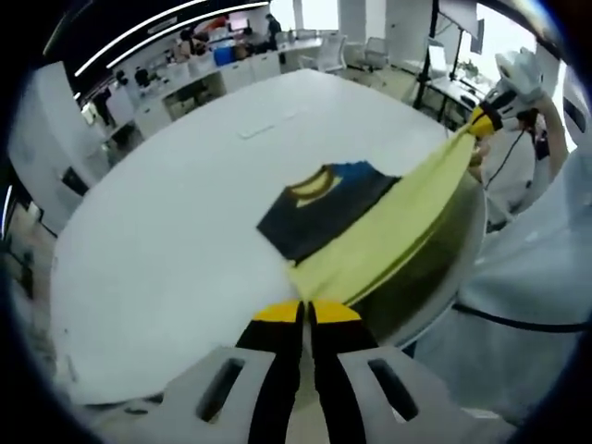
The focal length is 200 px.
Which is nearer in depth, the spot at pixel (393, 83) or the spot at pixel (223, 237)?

The spot at pixel (223, 237).

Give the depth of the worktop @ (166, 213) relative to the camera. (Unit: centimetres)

About 48.1cm.

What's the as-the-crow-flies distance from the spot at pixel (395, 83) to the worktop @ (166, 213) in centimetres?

About 410.3cm.

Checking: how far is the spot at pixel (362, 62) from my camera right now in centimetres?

About 266.2cm.

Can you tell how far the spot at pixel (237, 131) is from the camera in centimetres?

About 67.2cm.

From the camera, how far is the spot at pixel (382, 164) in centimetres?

About 51.3cm.

